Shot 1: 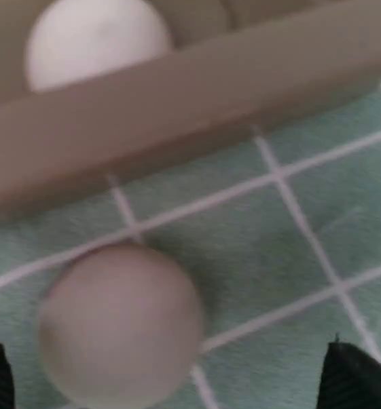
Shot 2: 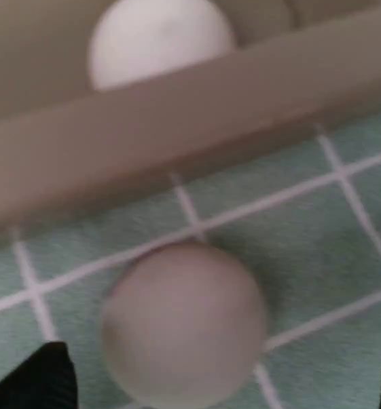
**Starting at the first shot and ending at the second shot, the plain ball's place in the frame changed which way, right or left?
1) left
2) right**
2)

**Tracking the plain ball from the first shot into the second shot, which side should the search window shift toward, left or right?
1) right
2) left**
1)

